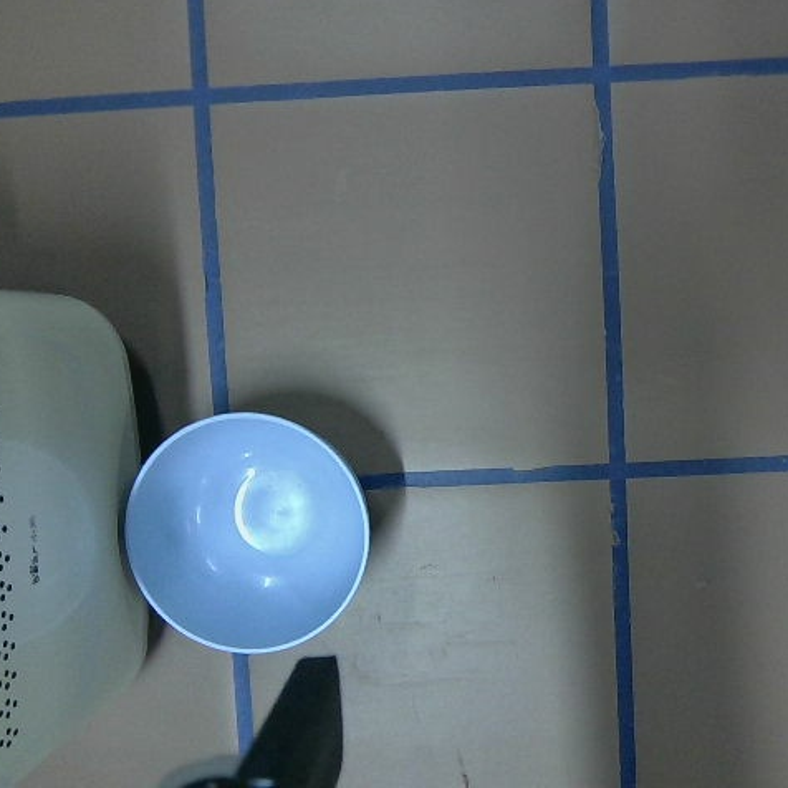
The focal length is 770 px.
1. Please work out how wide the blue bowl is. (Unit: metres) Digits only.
0.133
